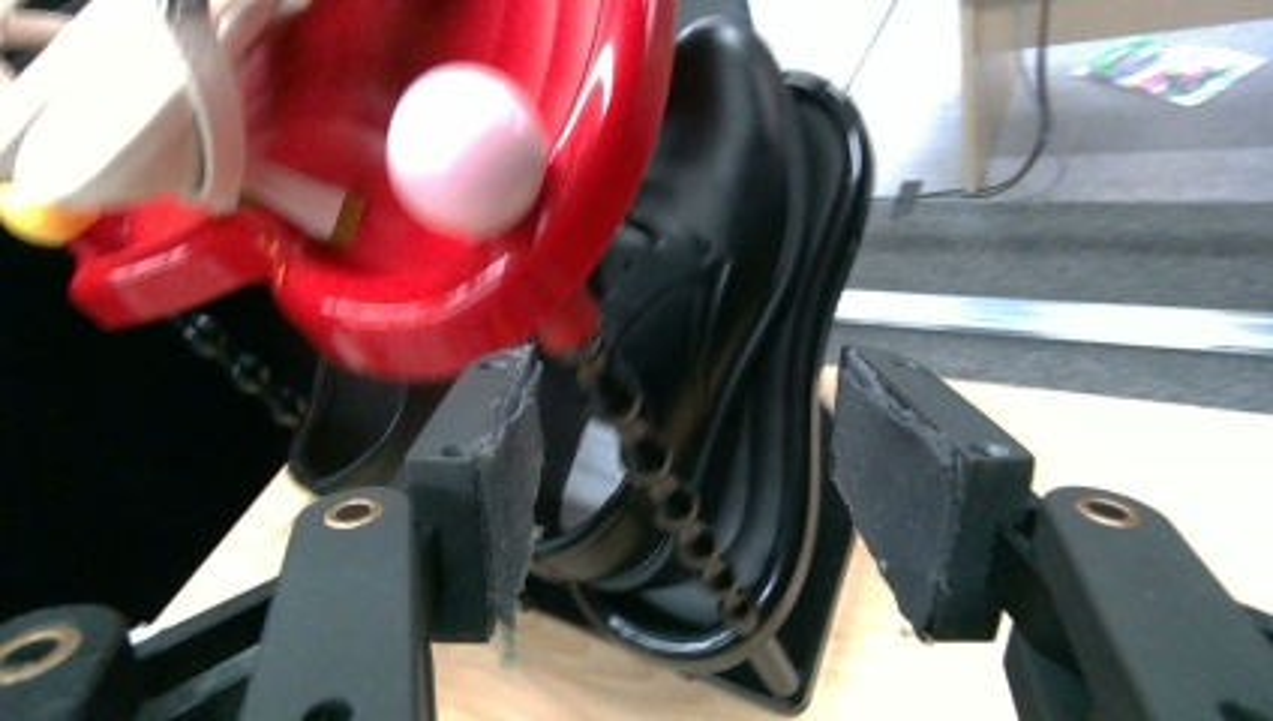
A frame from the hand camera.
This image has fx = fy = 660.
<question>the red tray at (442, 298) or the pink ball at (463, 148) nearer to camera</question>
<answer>The pink ball, by the look of it.</answer>
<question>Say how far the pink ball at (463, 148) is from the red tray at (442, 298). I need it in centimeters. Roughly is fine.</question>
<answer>It's about 4 cm.</answer>
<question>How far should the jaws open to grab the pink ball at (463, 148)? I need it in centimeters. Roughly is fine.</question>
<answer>About 3 cm across.</answer>
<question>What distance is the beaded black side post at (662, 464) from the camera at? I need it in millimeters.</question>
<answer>Close to 203 mm.</answer>
